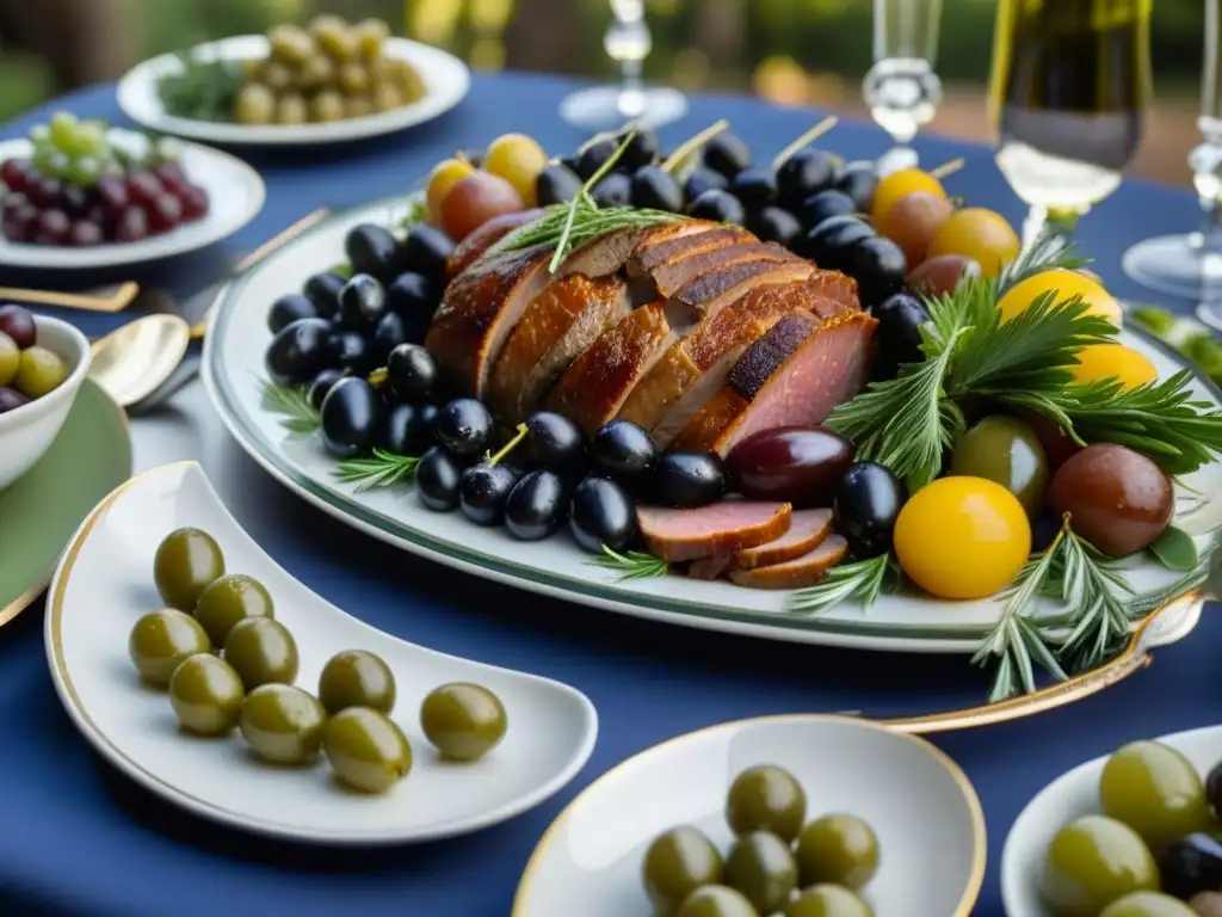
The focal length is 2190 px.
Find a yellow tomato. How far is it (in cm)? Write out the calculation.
Position in the image: (963, 539)
Opposite edges: (895, 542), (1030, 533)
Span in the image = sqrt((1030 - 895)^2 + (542 - 533)^2) = 135 px
Real span ≈ 4.1 cm
Distance = focal length * real span / span in the image = 2190 * 4.1 / 135 = 66.5 cm
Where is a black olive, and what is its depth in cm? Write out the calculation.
Position in the image: (868, 508)
Opposite edges: (863, 559), (871, 462)
Span in the image = sqrt((871 - 863)^2 + (559 - 462)^2) = 97 px
Real span ≈ 3.0 cm
Distance = focal length * real span / span in the image = 2190 * 3.0 / 97 = 67.7 cm
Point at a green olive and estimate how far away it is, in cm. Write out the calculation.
Position in the image: (1005, 459)
Opposite edges: (966, 434), (1047, 487)
Span in the image = sqrt((1047 - 966)^2 + (487 - 434)^2) = 97 px
Real span ≈ 3.1 cm
Distance = focal length * real span / span in the image = 2190 * 3.1 / 97 = 70.0 cm
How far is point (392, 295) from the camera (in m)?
0.822
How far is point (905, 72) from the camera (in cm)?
103.0
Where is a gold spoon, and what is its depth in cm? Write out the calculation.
Position in the image: (140, 356)
Opposite edges: (99, 385), (186, 321)
Span in the image = sqrt((186 - 99)^2 + (385 - 321)^2) = 108 px
Real span ≈ 4.1 cm
Distance = focal length * real span / span in the image = 2190 * 4.1 / 108 = 83.1 cm
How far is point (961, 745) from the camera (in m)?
0.625
